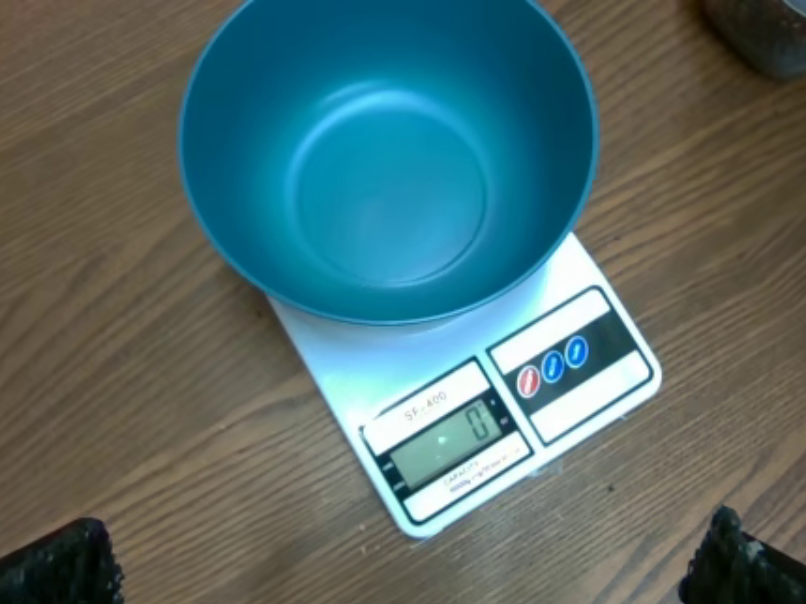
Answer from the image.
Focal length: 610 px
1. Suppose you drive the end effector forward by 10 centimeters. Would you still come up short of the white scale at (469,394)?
yes
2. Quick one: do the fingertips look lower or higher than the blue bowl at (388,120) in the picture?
lower
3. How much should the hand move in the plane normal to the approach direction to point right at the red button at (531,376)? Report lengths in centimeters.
right by 5.8 centimeters, down by 7.7 centimeters
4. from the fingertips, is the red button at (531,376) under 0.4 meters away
yes
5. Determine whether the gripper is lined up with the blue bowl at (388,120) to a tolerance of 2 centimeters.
no
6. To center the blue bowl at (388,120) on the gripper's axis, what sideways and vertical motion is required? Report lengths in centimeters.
left by 1.3 centimeters, up by 3.5 centimeters
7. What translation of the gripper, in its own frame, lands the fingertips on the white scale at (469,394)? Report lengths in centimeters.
right by 2.7 centimeters, down by 8.4 centimeters, forward by 18.6 centimeters
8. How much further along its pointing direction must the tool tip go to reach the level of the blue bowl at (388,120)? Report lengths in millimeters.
260 millimeters
